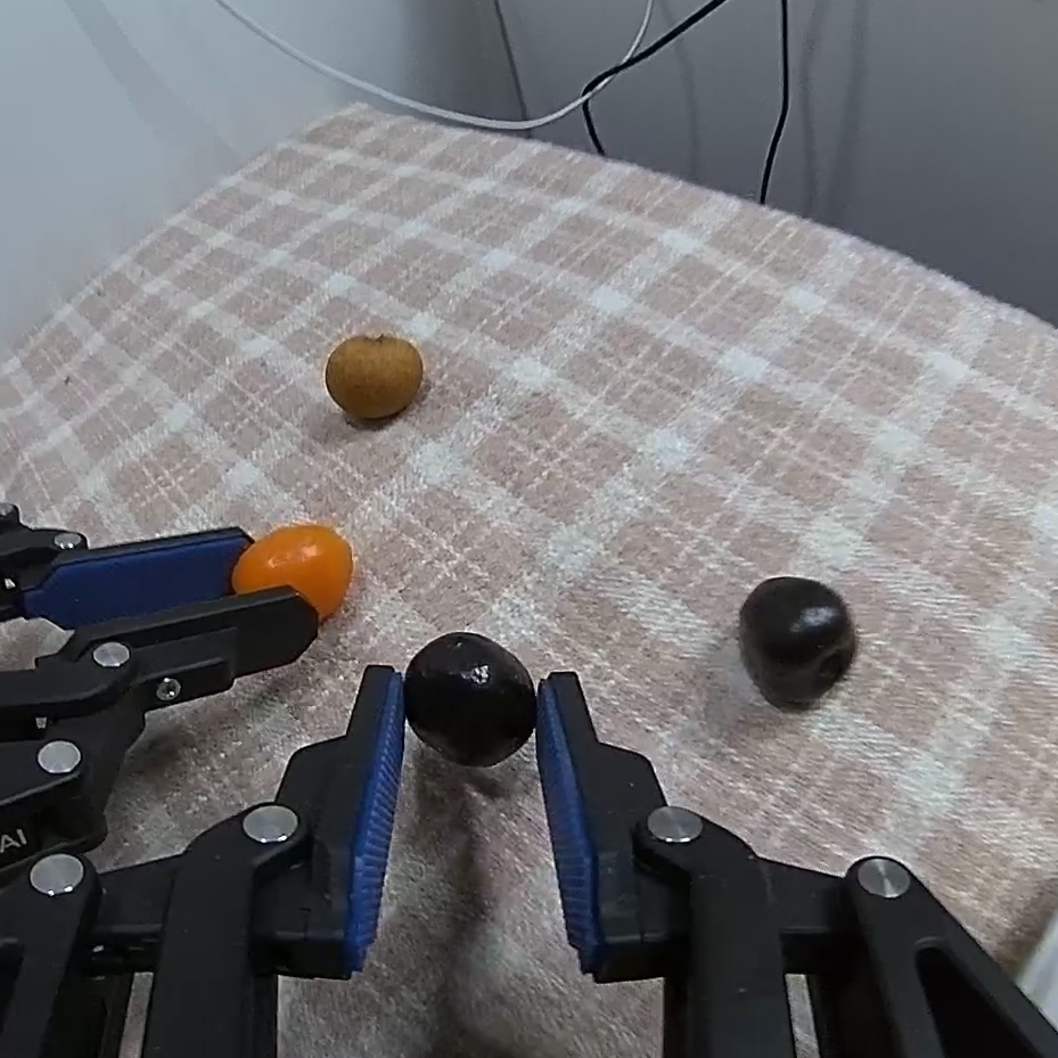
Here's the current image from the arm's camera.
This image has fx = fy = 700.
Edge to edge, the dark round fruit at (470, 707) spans 24 mm.
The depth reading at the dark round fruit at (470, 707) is 115 mm.
